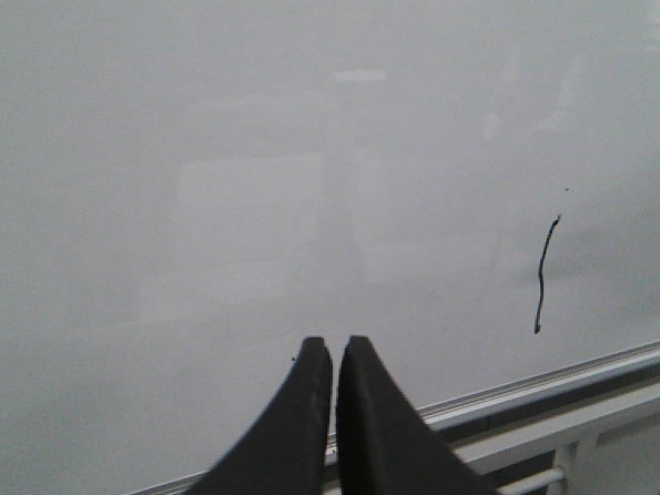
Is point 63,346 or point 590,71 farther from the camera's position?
point 590,71

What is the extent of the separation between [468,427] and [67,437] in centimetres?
24.9

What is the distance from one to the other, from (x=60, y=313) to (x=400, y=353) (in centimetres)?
18.4

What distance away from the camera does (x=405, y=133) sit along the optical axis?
10.64 inches

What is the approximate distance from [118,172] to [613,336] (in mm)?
352

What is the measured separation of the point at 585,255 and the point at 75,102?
304 mm

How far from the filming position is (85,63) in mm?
209

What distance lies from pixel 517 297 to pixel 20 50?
292 mm

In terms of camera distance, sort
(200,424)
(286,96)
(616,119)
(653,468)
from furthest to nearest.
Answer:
(653,468)
(616,119)
(200,424)
(286,96)

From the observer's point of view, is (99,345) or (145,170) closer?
(145,170)

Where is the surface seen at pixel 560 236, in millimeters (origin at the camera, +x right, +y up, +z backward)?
(143, 7, -339)

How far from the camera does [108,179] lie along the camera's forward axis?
228 mm

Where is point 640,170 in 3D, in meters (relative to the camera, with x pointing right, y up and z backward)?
(0.194, 0.048, -0.341)

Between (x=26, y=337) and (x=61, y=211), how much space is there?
0.197ft

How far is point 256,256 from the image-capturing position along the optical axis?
0.878ft

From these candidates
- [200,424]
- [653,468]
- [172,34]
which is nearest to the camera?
[172,34]

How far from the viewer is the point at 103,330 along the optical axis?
25.4 cm

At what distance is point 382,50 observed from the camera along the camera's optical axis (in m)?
0.248

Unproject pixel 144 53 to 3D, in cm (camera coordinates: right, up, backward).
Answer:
(-7.3, 7.6, -21.4)

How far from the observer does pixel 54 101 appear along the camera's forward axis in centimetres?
21.0

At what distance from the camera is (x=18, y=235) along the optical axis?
0.225 metres

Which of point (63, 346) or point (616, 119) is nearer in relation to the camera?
point (63, 346)

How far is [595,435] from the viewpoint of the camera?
43.7 cm
